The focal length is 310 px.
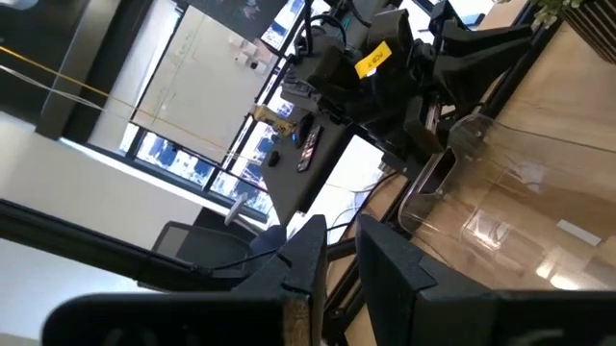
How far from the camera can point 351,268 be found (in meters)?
0.604

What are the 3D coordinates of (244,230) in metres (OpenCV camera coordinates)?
(-0.568, 0.461, 2.555)

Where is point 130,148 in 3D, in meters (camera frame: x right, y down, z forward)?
(-1.841, -0.256, 3.100)

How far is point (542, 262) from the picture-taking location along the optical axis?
344 mm

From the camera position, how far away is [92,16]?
2.645 metres

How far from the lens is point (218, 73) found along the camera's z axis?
293.9 cm

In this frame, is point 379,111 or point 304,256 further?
point 379,111

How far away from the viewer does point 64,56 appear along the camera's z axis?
269.7cm

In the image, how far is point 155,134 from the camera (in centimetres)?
301.9

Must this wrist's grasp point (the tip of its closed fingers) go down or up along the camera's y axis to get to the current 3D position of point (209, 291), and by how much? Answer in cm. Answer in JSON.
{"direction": "down", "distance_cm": 15.6}

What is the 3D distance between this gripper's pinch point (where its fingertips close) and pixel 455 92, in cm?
25.1

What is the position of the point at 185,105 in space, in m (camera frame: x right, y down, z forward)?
(-1.237, -0.661, 2.978)

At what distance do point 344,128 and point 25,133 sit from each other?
3319 mm

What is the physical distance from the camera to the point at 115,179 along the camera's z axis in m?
3.023

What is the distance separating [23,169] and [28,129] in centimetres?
36.8

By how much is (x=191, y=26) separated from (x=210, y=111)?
0.771 metres

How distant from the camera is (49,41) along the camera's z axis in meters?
2.643

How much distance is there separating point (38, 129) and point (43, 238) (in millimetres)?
3357

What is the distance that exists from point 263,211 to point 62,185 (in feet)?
6.302

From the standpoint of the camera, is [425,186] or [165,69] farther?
[165,69]

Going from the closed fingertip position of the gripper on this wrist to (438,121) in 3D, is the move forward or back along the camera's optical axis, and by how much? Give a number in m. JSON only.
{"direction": "forward", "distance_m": 0.194}

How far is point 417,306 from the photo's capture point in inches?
2.34

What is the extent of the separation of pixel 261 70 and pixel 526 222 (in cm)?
293.3

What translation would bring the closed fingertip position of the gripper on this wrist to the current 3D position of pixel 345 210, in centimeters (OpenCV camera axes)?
(6.5, 7.2, 65.4)

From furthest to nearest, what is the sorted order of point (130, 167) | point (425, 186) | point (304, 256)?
point (130, 167) → point (425, 186) → point (304, 256)

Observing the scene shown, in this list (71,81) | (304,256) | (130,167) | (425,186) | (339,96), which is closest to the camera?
(304,256)
